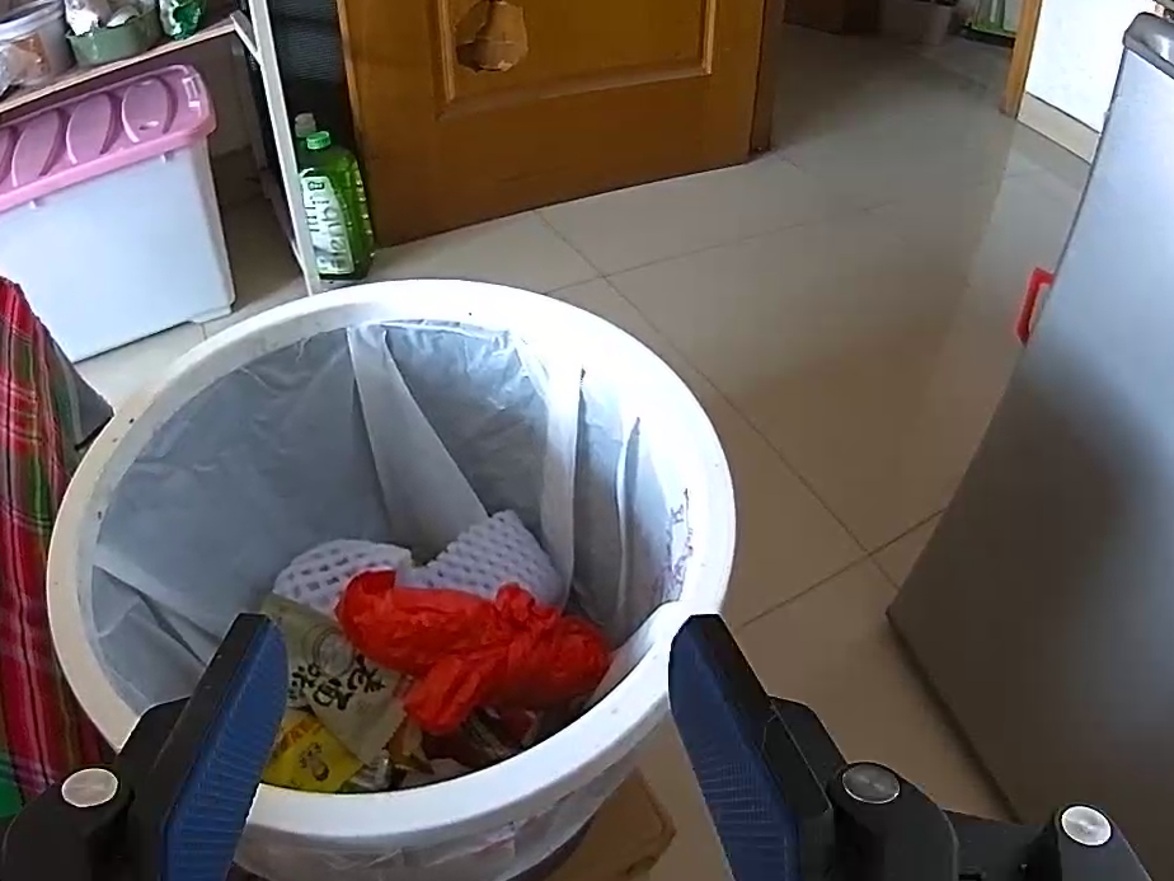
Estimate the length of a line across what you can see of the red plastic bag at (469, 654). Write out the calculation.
Physical size ~ 5.1 cm
Endpoints: (462, 721), (477, 596)
Size in the image = sqrt((477 - 462)**2 + (721 - 596)**2) = 126 px
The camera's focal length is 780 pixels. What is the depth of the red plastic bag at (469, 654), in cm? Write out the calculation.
Distance from the camera = focal length * physical size / size in the image = 780 * 5.1 / 126 = 31.6 cm
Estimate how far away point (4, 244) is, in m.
0.900
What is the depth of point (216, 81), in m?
1.222
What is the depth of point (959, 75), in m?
1.985
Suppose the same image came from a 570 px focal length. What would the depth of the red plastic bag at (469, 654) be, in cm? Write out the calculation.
Distance from the camera = focal length * physical size / size in the image = 570 * 5.1 / 126 = 23.1 cm
